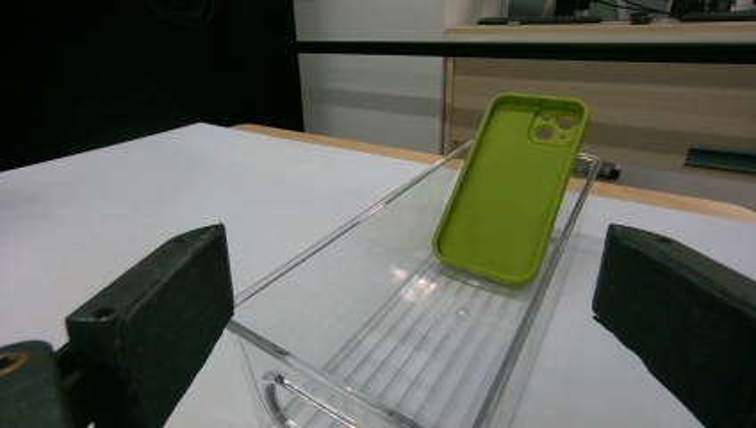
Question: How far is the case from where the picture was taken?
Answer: 28.6 cm

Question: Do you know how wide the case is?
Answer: 7.4 cm

